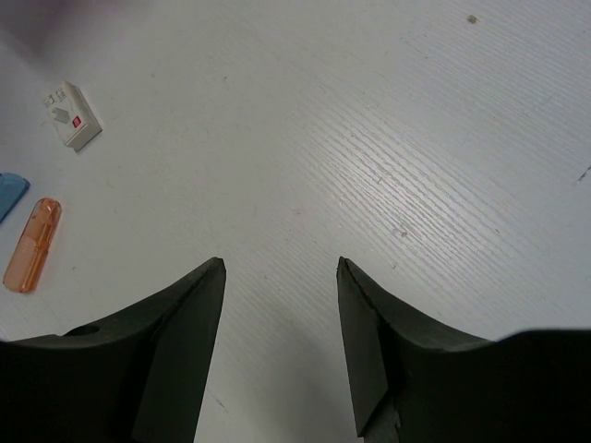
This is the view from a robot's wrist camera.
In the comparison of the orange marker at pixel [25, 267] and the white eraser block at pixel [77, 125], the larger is the orange marker.
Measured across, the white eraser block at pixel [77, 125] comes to 3cm.
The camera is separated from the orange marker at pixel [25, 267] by 31cm.
